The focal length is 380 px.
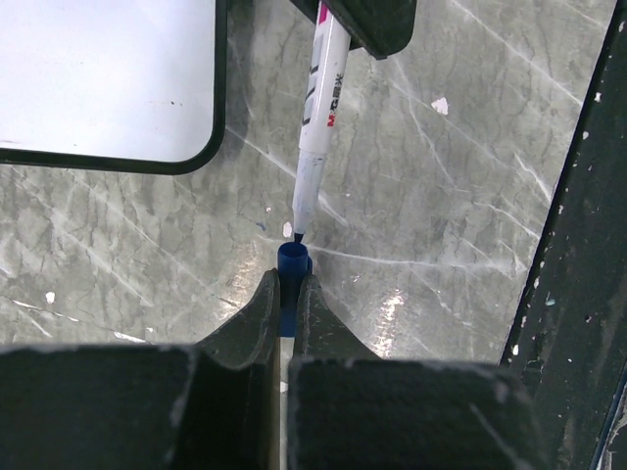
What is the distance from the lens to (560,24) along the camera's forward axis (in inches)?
7.90

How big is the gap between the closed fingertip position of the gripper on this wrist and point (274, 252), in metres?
0.065

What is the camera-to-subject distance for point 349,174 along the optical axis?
209 millimetres

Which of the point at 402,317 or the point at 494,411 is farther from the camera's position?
the point at 402,317

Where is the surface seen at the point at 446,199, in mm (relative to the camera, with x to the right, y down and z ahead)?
(73, -21, 207)

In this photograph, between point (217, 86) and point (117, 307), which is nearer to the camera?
point (217, 86)

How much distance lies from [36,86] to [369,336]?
191 mm

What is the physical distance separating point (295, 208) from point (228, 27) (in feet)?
0.449

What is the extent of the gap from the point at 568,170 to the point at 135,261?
24.3cm

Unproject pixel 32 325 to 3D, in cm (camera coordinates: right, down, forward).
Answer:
(-16.2, 5.1, 22.0)

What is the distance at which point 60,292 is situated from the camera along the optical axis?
0.218m

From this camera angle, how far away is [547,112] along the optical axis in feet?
0.666

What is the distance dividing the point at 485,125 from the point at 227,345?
0.185 m

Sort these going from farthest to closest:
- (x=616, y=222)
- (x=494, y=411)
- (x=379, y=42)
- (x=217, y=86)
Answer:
(x=616, y=222), (x=217, y=86), (x=379, y=42), (x=494, y=411)

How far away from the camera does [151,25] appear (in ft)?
0.546

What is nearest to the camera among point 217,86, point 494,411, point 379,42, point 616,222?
point 494,411

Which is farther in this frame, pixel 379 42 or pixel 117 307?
pixel 117 307

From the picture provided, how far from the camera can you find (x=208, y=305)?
21.5 centimetres

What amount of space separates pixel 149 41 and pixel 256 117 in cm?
6.2

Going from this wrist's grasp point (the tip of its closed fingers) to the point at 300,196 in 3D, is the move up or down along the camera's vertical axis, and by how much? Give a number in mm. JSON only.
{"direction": "up", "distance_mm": 31}

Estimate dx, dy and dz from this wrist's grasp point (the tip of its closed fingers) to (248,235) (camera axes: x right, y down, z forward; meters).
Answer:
(-0.029, -0.019, 0.063)

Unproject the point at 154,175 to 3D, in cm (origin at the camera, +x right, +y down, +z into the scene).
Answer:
(-8.8, -3.4, 21.3)

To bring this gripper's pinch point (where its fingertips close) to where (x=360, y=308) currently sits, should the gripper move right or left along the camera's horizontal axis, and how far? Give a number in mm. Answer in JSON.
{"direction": "right", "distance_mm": 32}

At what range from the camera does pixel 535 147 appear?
0.670 feet

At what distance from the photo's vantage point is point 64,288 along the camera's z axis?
0.218 m

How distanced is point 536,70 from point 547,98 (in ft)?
0.051

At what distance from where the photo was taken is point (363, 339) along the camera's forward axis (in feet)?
0.698
